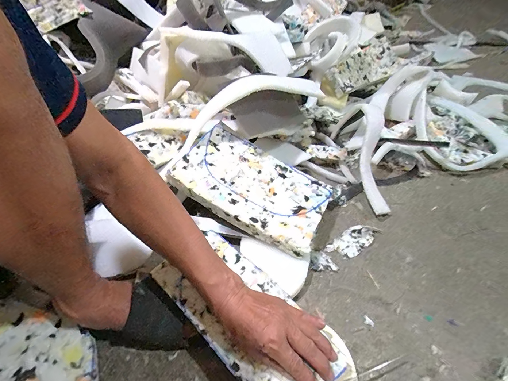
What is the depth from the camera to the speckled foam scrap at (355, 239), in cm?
49.7
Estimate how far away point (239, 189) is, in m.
0.483
